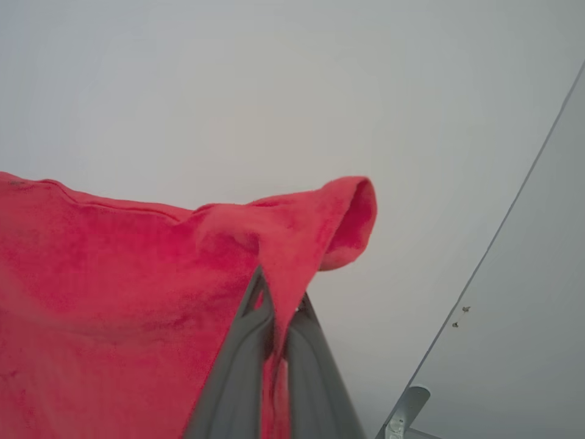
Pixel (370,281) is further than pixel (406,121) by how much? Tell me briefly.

Estimated 8.5 cm.

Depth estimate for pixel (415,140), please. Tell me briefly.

Approximately 40.2 cm.

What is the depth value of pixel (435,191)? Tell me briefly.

Somewhere near 42.0 cm.

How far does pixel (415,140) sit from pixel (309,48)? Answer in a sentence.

The distance is about 18.0 cm.

